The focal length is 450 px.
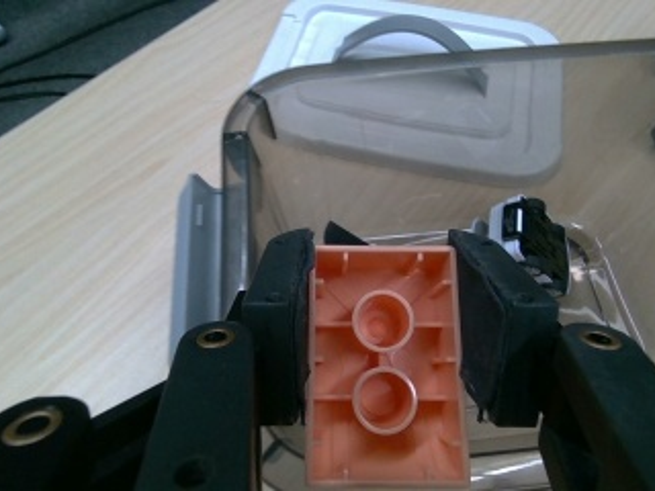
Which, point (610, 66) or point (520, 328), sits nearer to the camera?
point (520, 328)

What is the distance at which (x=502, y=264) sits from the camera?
0.09 m

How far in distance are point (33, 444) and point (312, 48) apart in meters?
0.37

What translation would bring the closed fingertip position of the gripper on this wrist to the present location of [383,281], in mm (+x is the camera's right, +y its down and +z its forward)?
(0, 1, -11)

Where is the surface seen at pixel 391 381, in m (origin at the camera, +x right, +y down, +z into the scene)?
(0.013, 0.028, 0.090)

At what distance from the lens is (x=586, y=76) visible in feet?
0.66

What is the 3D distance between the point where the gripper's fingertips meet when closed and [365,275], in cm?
1.1

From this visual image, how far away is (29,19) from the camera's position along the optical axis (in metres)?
1.41

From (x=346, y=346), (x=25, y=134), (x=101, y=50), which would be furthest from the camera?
(x=101, y=50)

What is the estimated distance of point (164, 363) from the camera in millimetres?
264

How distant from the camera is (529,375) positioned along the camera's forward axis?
75 mm

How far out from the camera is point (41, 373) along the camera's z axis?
264 millimetres

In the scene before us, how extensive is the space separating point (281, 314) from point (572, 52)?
0.19 metres

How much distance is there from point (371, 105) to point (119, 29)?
4.854 feet

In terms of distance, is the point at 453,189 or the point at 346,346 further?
the point at 453,189

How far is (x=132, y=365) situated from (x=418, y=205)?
0.21 m

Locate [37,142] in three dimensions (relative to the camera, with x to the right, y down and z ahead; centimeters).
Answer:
(-22.3, -8.0, 34.7)

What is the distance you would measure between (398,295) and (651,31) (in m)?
0.45

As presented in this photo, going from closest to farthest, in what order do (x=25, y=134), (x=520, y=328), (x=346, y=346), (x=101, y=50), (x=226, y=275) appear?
1. (x=520, y=328)
2. (x=346, y=346)
3. (x=226, y=275)
4. (x=25, y=134)
5. (x=101, y=50)

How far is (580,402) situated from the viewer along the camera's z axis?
61mm

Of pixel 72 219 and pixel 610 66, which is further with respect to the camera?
pixel 72 219

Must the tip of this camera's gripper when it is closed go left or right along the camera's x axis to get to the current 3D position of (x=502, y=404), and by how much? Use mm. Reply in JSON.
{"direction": "right", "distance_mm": 18}

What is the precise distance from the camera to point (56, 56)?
1.33m

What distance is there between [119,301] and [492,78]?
0.813 feet

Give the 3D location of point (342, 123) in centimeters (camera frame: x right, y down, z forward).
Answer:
(0.7, -5.7, 20.7)

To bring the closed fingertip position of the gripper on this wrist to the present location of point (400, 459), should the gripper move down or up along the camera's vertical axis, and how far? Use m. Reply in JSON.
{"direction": "down", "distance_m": 0.035}

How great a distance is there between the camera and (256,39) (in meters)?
0.39
